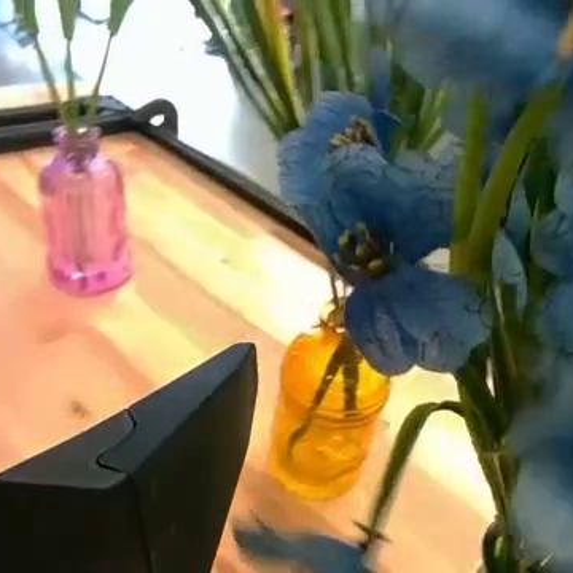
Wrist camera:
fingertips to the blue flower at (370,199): 3.7 centimetres
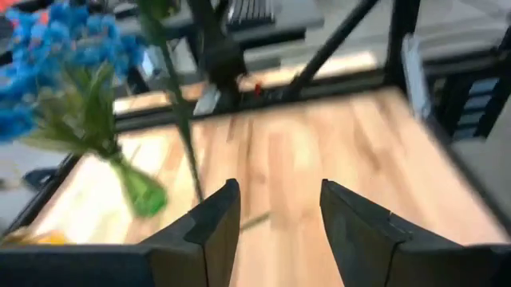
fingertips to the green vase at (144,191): 36.6 centimetres
